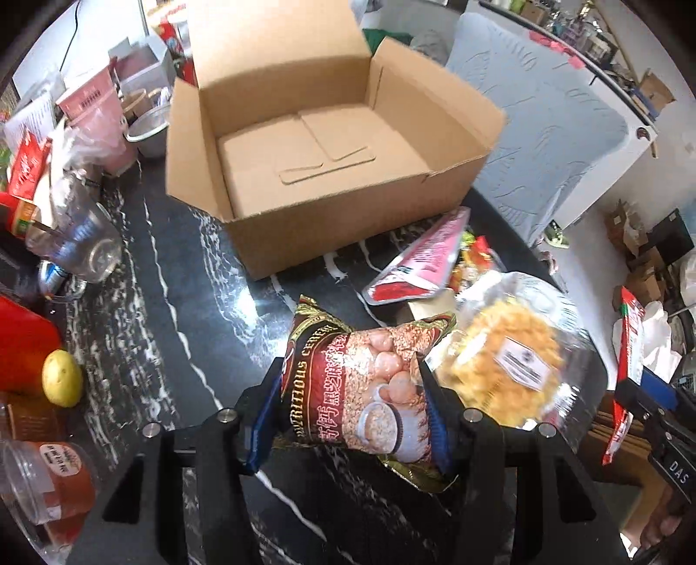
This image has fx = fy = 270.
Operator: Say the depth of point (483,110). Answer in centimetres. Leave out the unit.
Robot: 18.0
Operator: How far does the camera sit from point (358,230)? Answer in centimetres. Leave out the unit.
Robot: 22.1
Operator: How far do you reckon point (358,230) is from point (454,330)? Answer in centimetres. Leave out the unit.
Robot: 11.4
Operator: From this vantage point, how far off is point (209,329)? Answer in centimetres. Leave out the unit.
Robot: 20.3
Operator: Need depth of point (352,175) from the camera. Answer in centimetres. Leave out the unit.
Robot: 26.9
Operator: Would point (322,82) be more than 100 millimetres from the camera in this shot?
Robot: yes
